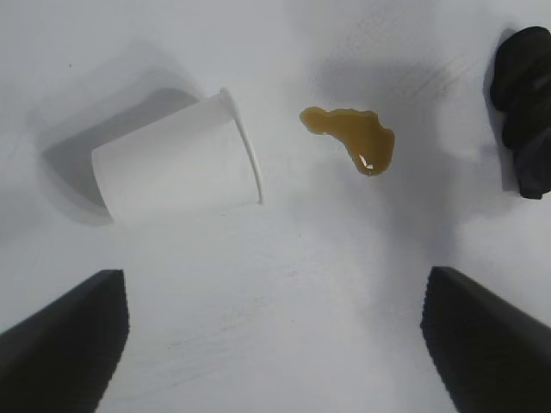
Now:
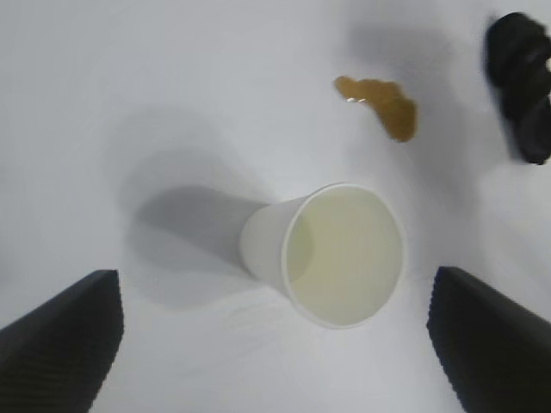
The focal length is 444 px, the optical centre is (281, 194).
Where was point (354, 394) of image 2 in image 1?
out of view
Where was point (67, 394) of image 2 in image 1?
on the gripper
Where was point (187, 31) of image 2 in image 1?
[139, 74]
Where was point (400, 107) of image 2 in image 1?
[375, 138]
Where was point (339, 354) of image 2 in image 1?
[289, 385]
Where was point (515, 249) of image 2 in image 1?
[504, 287]
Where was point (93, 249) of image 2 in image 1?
[42, 287]
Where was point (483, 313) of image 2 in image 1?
on the gripper
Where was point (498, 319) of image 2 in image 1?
on the gripper
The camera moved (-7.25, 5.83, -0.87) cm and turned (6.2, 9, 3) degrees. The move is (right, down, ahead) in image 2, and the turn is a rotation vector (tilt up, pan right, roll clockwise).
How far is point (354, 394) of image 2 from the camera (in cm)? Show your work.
Same point in image 1: out of view, so can't triangulate
Estimated depth ≈ 30.2 cm
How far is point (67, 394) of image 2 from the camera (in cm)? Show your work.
Same point in image 1: it moves with the camera, so can't triangulate
Estimated depth ≈ 9.4 cm
